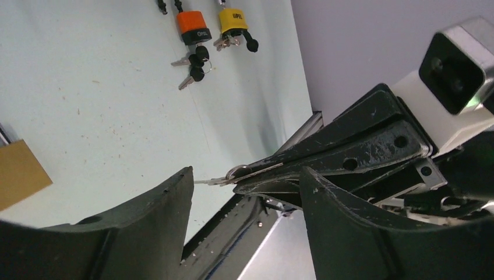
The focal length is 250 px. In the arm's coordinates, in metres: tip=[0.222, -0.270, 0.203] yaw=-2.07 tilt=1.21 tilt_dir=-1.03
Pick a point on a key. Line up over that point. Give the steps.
Key: pixel (196, 76)
Going straight down, the gripper lands at: (98, 165)
Offset right in the image ~ 0.129 m
Offset up in the image ~ 0.129 m
Image right, in the arm's axes = (cos(yaw), sin(yaw)) = (cos(-2.07), sin(-2.07)) = (-0.479, -0.878)
Image up, in the arm's axes = (-sin(yaw), cos(yaw)) = (0.878, -0.479)
Move = offset right * image right + offset up * image up = 0.129 * (-0.479, -0.878) + 0.129 * (0.878, -0.479) = (0.051, -0.175) m
Goal = tip + move = (0.222, -0.270) + (0.051, -0.175) = (0.273, -0.445) m
Length of the move = sqrt(0.051**2 + (-0.175)**2) = 0.182 m
Lined up before moving (within 0.02 m)? 0.182 >= 0.02, so no
